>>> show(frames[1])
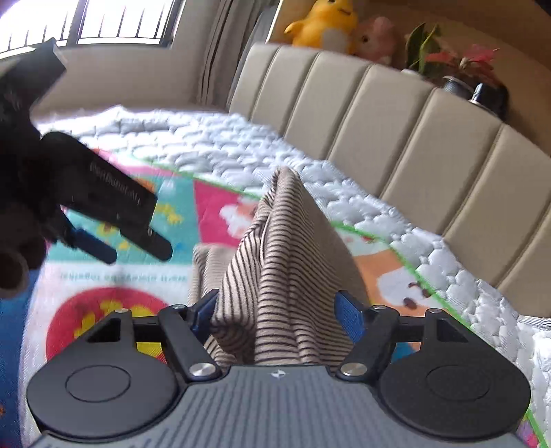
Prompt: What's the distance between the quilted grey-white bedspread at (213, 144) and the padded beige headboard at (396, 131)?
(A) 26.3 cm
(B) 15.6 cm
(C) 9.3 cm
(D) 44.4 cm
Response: (D) 44.4 cm

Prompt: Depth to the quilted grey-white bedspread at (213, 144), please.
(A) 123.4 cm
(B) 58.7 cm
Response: (B) 58.7 cm

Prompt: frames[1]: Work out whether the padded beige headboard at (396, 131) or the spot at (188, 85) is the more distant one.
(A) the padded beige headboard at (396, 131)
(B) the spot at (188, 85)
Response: (B) the spot at (188, 85)

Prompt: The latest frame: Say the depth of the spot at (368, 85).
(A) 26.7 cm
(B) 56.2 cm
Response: (B) 56.2 cm

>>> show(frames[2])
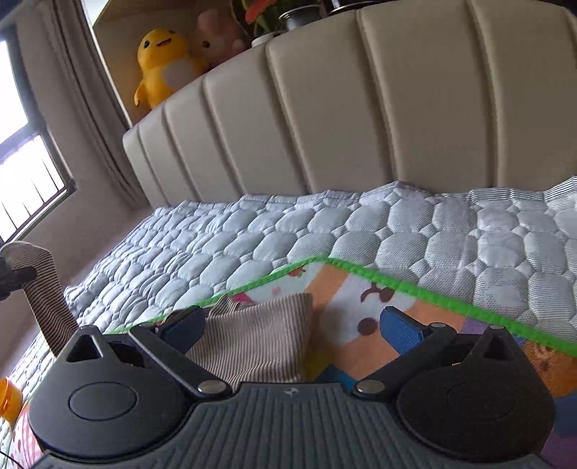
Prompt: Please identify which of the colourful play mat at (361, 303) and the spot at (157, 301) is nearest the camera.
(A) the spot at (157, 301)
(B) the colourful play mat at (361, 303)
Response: (B) the colourful play mat at (361, 303)

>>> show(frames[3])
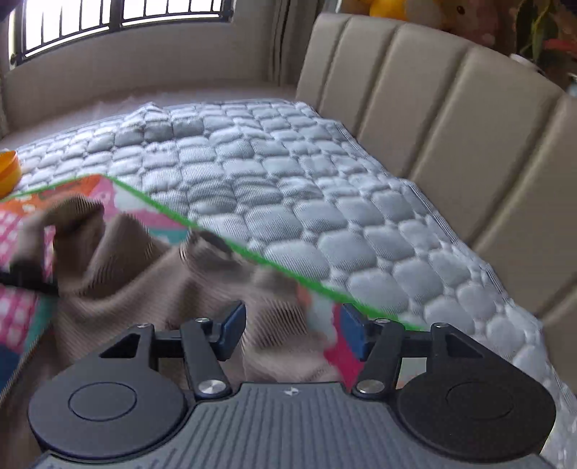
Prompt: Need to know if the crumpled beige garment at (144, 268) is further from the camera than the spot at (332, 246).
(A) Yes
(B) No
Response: (B) No

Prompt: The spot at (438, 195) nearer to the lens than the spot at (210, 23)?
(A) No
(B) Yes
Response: (B) Yes

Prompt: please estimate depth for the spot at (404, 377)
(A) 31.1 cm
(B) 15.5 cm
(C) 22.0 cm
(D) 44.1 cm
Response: (C) 22.0 cm

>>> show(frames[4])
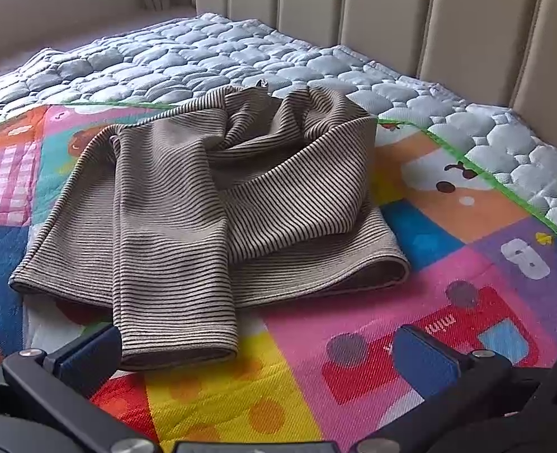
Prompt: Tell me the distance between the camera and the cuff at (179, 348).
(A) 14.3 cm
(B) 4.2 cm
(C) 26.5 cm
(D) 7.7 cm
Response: (C) 26.5 cm

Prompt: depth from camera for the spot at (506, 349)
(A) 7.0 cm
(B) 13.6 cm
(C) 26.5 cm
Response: (C) 26.5 cm

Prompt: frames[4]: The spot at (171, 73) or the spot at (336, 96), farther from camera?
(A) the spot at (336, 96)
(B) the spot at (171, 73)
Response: (B) the spot at (171, 73)

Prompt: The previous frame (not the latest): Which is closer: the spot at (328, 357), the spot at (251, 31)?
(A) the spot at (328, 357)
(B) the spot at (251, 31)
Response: (A) the spot at (328, 357)

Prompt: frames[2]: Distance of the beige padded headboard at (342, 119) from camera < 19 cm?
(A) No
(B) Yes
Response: (A) No

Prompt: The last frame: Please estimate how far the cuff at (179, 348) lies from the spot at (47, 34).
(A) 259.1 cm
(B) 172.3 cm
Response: (B) 172.3 cm

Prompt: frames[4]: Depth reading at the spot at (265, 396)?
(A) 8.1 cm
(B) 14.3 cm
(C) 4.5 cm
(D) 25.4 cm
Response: (D) 25.4 cm

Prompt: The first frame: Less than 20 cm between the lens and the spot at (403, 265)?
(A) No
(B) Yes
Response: (A) No

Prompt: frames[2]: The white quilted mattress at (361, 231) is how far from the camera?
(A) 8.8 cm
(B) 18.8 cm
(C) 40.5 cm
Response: (C) 40.5 cm

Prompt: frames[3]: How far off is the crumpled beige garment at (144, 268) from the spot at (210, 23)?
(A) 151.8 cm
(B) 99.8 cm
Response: (A) 151.8 cm

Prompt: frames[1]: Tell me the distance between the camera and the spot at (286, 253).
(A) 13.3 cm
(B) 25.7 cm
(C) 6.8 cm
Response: (A) 13.3 cm

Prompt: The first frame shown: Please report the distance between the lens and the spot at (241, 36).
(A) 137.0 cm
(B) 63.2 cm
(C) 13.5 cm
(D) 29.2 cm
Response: (A) 137.0 cm

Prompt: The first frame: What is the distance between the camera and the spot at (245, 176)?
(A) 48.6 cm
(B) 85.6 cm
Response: (A) 48.6 cm

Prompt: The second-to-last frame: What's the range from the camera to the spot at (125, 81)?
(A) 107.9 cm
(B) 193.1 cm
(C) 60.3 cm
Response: (A) 107.9 cm

